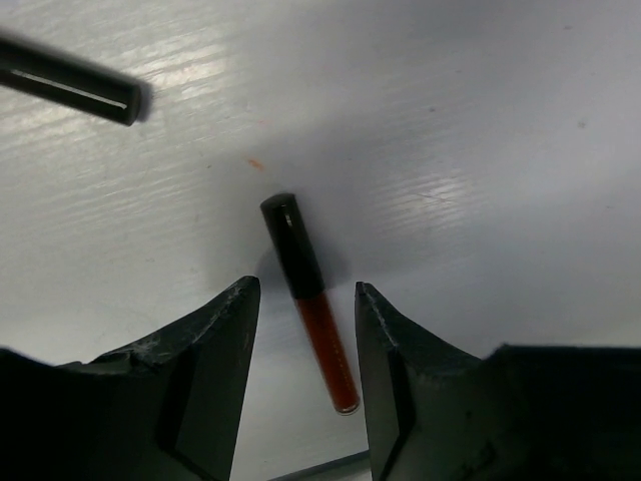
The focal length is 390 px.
Let me know whether point [196, 148] is farther from the camera than 230 millimetres. Answer yes or no. No.
How distant is point [81, 232] from point [196, 148]? Use a full sentence. The distance separating point [196, 148] and point [81, 232] is roughly 53 millimetres.
If I drew a straight line from point [92, 328] to point [316, 456], how long would it be? Use a full sentence. Taking depth into account, point [92, 328] and point [316, 456] are 127 millimetres apart.
distance from camera to point [509, 17]? Use a full sentence. From where the picture was taken, point [509, 17] is about 132 millimetres away.
What's the spatial distance between point [47, 201] and point [84, 148]? Use a full sentence. Point [84, 148] lies at a distance from point [47, 201] of about 24 millimetres.
quick q: point [81, 232] under 80 millimetres from the cam? Answer yes or no. No.
Which is closer: point [316, 456], point [47, 201]? Use a full sentence. Out of point [316, 456] and point [47, 201], closest to the camera is point [47, 201].
Is distance camera to point [84, 148] smaller than 90 millimetres? Answer yes or no. No.
